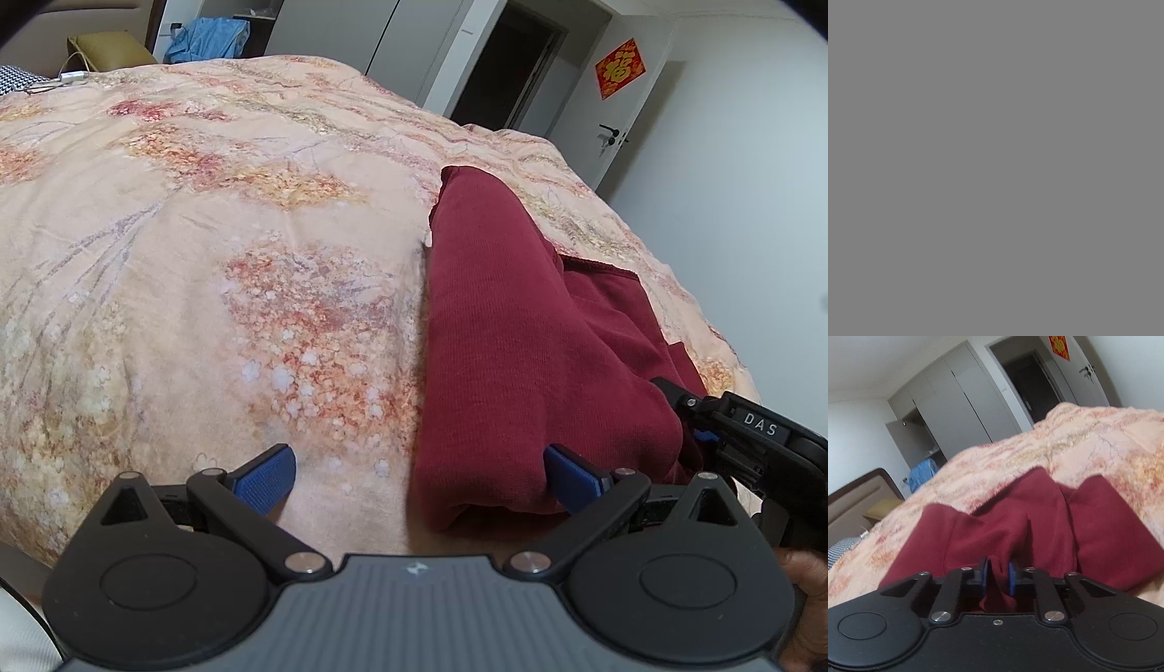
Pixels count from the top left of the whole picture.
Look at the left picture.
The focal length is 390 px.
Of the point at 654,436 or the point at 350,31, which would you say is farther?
the point at 350,31

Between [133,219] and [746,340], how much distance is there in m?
1.963

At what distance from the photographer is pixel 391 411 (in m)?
0.174

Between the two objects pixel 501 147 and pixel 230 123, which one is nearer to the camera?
pixel 230 123

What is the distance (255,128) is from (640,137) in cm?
275.7

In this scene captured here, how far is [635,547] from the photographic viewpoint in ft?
0.189

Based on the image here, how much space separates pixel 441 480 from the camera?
0.131m

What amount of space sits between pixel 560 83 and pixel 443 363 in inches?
166.42

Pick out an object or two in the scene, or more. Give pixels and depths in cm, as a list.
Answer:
- floral bed quilt (206,290): 17.5 cm

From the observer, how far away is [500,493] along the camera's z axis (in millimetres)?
124

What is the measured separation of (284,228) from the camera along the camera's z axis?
24.7 centimetres

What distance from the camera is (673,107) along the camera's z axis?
5.769ft

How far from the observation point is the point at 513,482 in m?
0.124

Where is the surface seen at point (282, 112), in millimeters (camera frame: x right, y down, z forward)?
(-225, -410, 517)

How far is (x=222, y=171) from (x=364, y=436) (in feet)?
0.913

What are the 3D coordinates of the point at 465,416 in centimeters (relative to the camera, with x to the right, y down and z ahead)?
(1.8, 2.2, 14.4)

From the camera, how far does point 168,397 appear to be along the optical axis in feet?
0.436

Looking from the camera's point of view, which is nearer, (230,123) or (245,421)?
(245,421)
